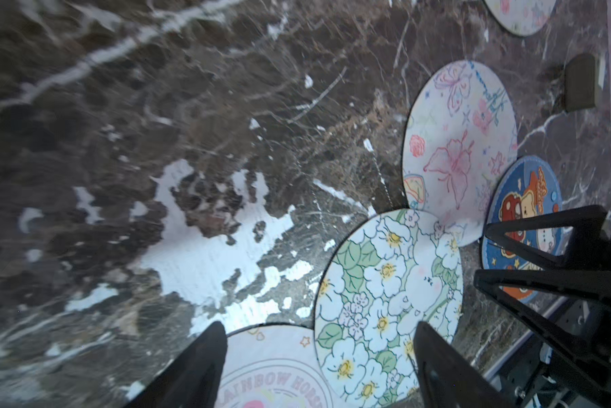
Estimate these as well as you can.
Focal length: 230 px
* **the Rainbow Horse coaster located at (279, 374) offset from gripper (L/R) (meters):** 0.031 left
* **hand-cam up/down offset from the gripper's centerline to the Rainbow Horse coaster located at (279, 374) (meters):** 0.105 down
* **the Rainbow Horse coaster located at (279, 374) approach-axis distance ahead of gripper (meters):** 0.041
